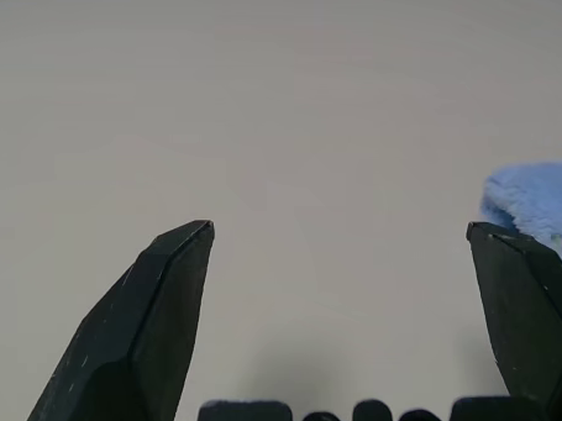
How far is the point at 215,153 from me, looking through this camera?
0.299 m
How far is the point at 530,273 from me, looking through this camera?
0.094 m
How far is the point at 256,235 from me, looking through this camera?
0.230 m
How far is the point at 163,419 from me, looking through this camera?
0.089 m
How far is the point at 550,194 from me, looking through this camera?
0.179 m
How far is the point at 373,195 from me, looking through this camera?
0.251 m
